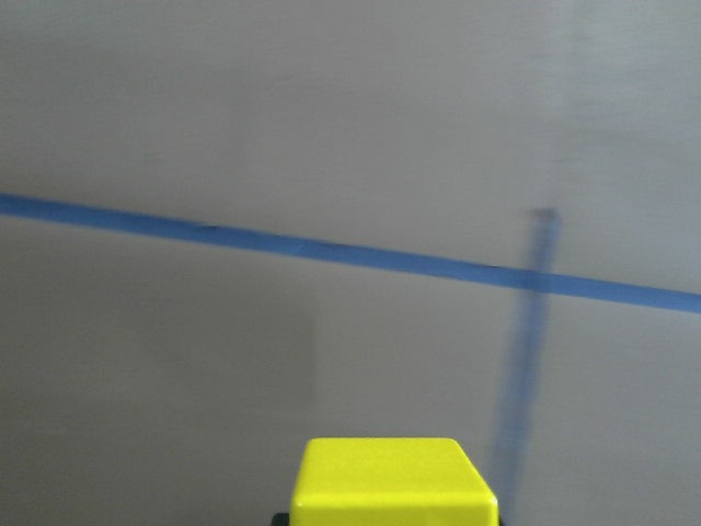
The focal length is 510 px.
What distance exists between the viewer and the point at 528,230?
25.0cm

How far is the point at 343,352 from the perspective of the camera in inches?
9.35

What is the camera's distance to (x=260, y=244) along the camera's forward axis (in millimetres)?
237

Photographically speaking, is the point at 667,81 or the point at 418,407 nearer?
the point at 418,407

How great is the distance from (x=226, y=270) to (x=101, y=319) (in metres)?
0.06

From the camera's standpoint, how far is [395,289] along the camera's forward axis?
24.2 centimetres

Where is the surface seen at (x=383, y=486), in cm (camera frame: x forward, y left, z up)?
(13.1, -0.8, -5.7)

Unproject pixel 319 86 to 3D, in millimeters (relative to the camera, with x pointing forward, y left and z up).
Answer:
(245, 15, 86)

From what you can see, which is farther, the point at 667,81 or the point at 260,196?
the point at 667,81

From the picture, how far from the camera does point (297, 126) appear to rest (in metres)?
0.24

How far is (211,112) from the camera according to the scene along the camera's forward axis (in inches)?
9.41

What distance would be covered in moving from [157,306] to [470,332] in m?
0.15

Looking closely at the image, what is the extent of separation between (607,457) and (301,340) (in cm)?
15.9

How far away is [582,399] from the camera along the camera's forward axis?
247mm

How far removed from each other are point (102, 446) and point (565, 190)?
0.25m

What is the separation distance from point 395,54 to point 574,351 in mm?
169

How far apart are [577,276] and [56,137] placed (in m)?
0.26

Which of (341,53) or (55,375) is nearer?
(55,375)

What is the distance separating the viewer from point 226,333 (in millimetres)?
233

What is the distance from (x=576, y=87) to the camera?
0.26 metres

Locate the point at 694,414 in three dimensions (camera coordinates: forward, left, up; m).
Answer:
(0.253, -0.172, -0.074)
